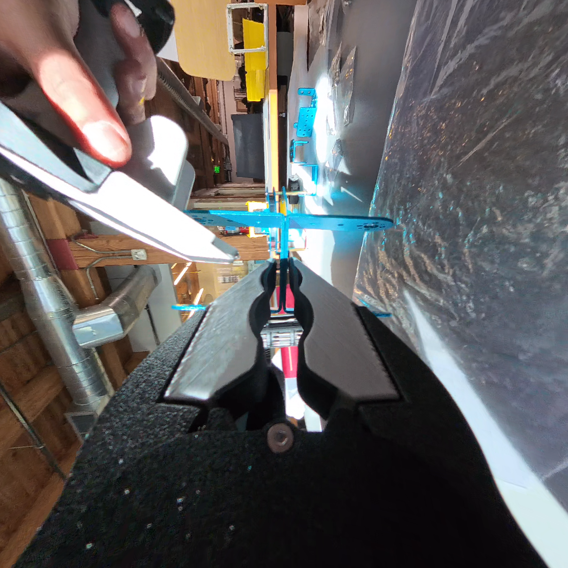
**What is the distance between the camera and the blue metal bracket located at (289, 222) in millimetres?**
142 mm.

**please estimate depth for pixel (260, 127)
Report lengths in millimetres.**
1779 mm.

**is pixel (363, 54) more distant from the lens than pixel (211, 13)**
No.

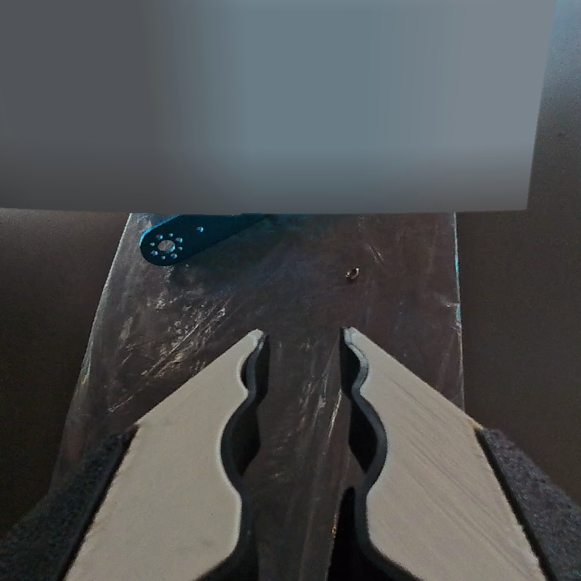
**What is the distance between the camera and the tiny nut located at (353, 272) in millimetres?**
226 mm.

**please estimate depth for pixel (304, 293)
Report lengths in millimetres.**
227 mm.

**is pixel (267, 463) more distant from the lens than pixel (72, 493)**
Yes.

